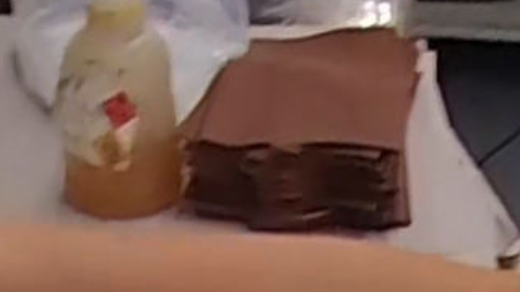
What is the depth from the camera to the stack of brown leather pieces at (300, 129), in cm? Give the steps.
Edge pixels: (182, 125), (408, 125)
Real size parallel to the image plane ≈ 14.0 cm
Size in pixels = 408 - 182 = 226 px
Focal length ≈ 1110 px
Distance = focal length · real size / size in pixels = 1110 · 14.0 / 226 = 68.8 cm
